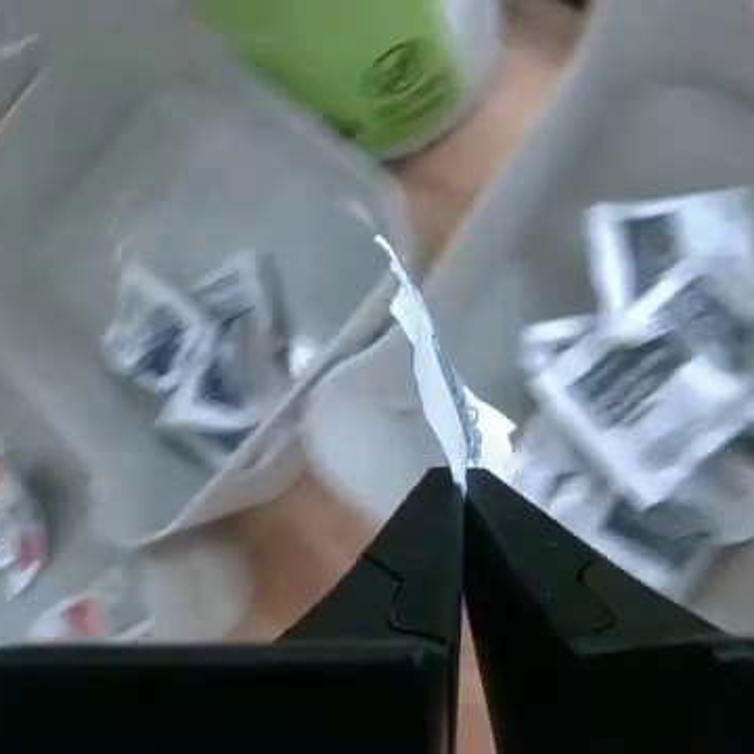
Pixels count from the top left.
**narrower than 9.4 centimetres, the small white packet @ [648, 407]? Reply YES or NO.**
YES

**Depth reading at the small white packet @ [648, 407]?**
22.2 centimetres

